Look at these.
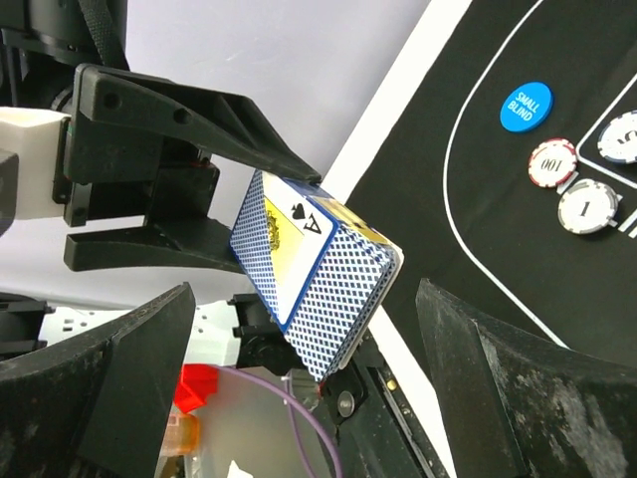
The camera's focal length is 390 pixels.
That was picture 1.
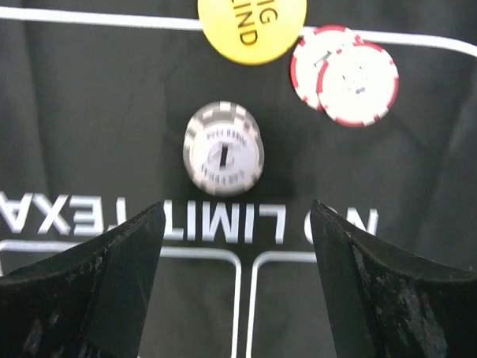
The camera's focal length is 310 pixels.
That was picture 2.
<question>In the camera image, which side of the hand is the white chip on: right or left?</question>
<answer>right</answer>
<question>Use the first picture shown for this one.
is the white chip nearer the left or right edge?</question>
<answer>right</answer>
